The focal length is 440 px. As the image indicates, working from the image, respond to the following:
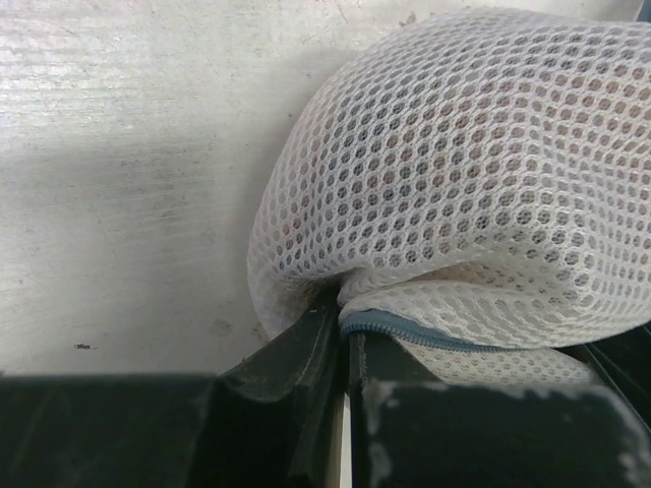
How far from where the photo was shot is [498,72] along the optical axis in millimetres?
102

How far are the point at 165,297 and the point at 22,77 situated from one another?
0.225 feet

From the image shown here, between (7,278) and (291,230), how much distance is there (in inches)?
2.95

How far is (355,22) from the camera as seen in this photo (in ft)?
0.509

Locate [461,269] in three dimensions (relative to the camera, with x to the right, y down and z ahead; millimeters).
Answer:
(33, 6, 105)

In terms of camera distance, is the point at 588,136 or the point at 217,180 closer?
the point at 588,136

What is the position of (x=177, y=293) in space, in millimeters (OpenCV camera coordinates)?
(-47, 16, 143)

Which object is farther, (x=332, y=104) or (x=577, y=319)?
(x=332, y=104)

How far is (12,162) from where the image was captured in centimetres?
11.7

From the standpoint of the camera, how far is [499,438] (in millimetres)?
29

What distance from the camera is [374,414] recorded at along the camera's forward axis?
0.104 feet

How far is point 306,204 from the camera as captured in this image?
0.121 m

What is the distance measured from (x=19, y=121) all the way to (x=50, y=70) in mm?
15

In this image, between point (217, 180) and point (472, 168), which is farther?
point (217, 180)

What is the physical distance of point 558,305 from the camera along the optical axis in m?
0.096

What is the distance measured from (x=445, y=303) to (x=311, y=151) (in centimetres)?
5.5

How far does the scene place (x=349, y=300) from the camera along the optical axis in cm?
11.7

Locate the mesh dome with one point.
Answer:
[523,183]
